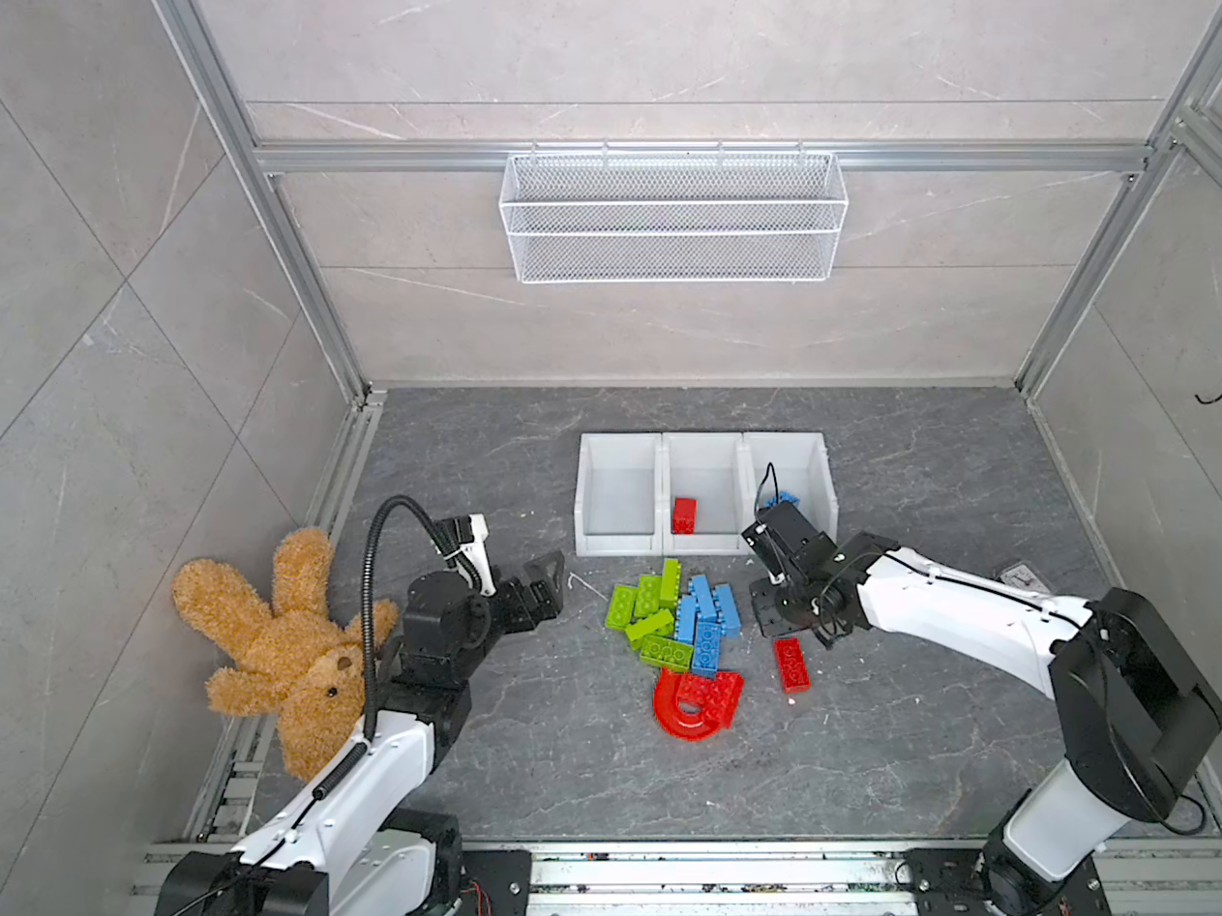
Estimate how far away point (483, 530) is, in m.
0.786
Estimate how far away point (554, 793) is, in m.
0.814
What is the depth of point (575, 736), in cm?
85.4
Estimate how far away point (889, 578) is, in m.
0.603
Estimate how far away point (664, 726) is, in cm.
84.9
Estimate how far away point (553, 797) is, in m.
0.812
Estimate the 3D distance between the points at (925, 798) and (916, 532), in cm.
36.5
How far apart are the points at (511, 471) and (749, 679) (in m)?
0.485
